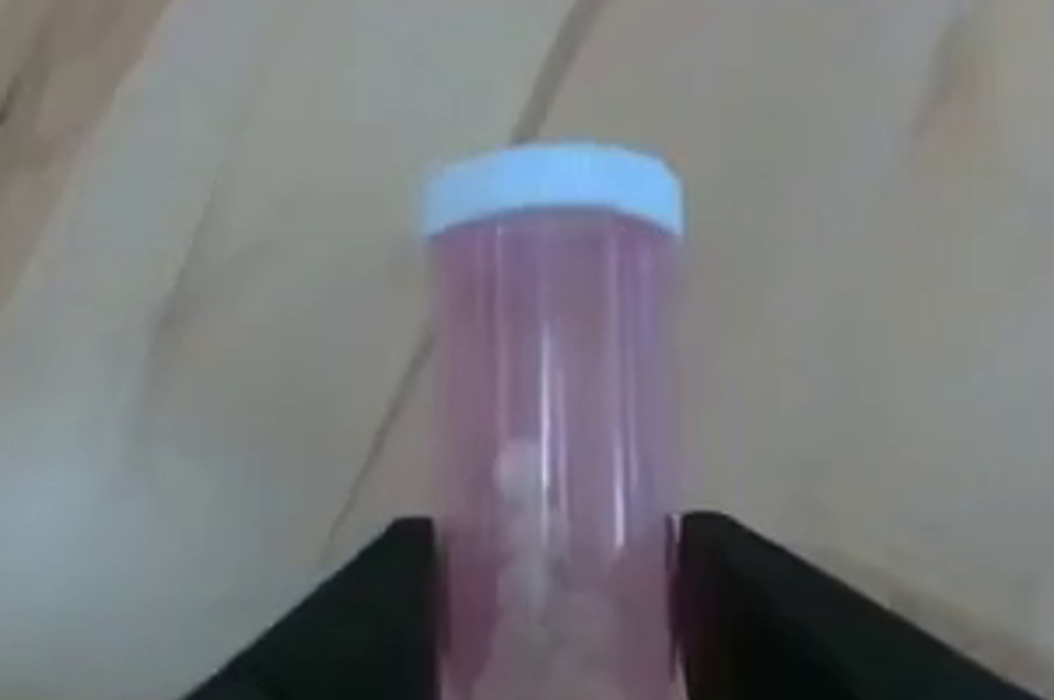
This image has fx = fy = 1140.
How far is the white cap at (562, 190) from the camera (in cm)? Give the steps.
Actual span ≈ 2.5 cm
Edge pixels: (424, 193), (680, 189)
Span in pixels = √((680 − 424)² + (193 − 189)²) = 256 px
Depth = focal length × actual span ÷ span in pixels = 1140 × 2.5 ÷ 256 = 11.1 cm
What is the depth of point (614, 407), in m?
0.108
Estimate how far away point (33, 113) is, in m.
0.127
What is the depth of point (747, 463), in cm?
12.5
